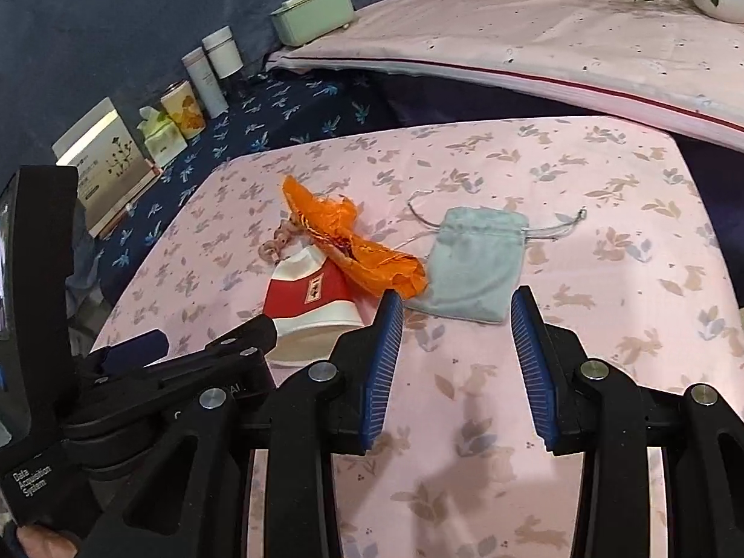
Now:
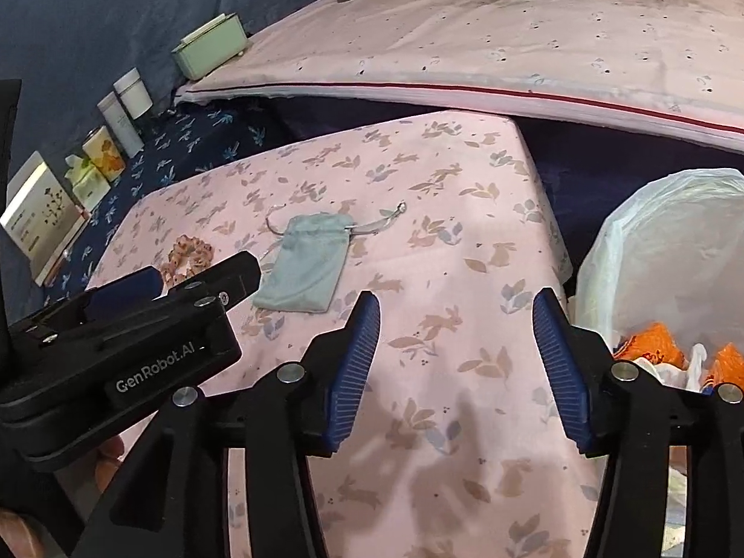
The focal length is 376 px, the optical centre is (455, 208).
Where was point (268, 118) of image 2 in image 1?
[373, 96]
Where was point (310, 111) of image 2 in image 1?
[423, 95]
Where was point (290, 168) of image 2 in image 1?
[431, 151]
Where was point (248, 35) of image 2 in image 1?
[354, 8]
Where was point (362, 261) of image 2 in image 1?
[542, 269]
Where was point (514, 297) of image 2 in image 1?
[710, 324]
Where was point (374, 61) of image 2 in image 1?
[524, 52]
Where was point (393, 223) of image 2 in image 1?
[574, 231]
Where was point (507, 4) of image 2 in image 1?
[643, 16]
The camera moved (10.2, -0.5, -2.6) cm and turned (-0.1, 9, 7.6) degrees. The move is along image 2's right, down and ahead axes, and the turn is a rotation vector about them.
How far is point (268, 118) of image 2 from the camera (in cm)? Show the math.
Match in image 1: (373, 96)
Lens distortion: too large to triangulate
Depth ≈ 79.3 cm
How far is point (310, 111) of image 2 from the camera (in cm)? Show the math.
Match in image 1: (423, 95)
Lens distortion: too large to triangulate
Depth ≈ 78.2 cm
